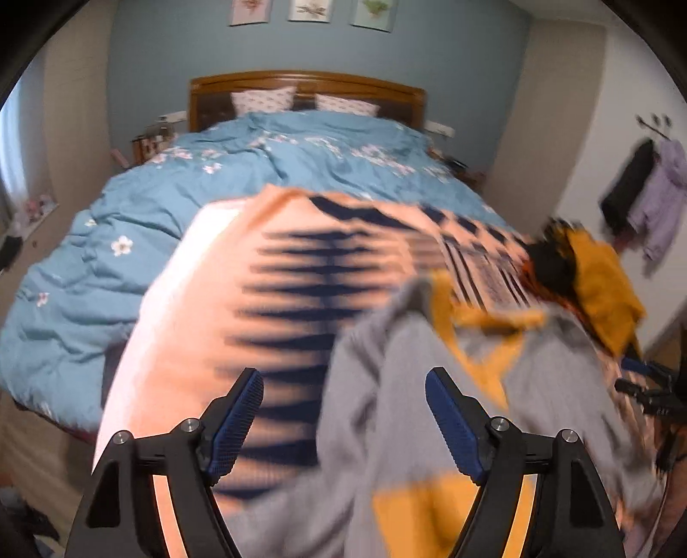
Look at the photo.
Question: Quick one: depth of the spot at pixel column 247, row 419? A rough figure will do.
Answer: 9 cm

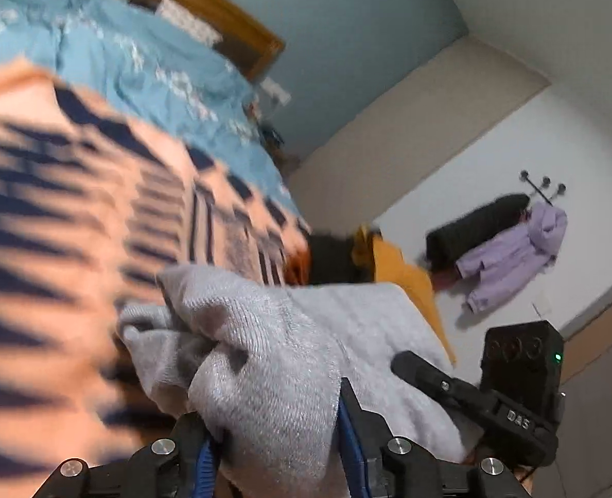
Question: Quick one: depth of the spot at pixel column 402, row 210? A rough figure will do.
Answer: 187 cm

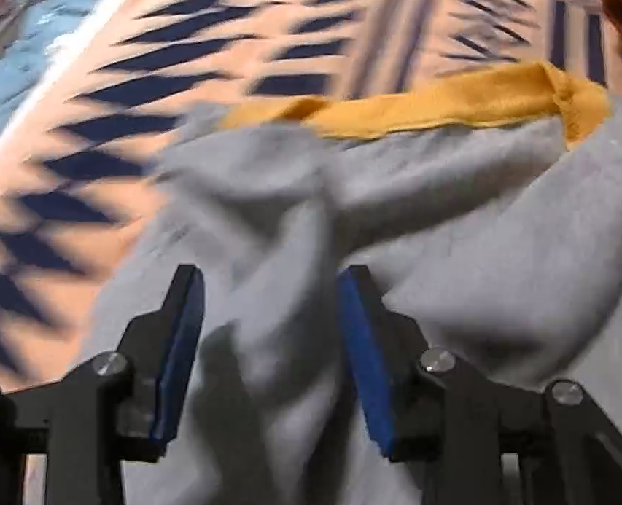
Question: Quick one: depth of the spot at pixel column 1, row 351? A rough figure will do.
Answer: 21 cm

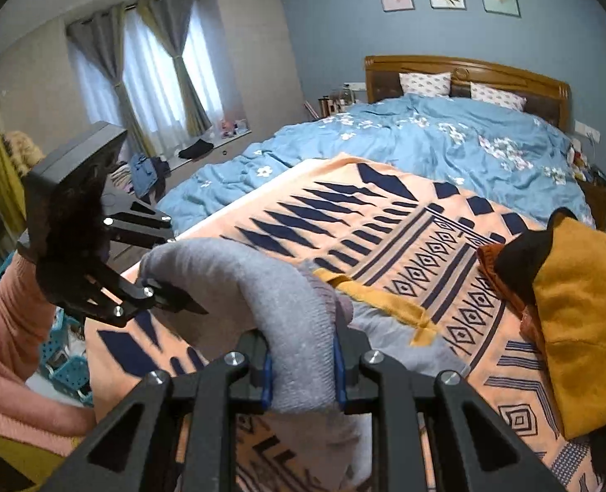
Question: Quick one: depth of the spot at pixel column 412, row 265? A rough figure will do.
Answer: 35 cm

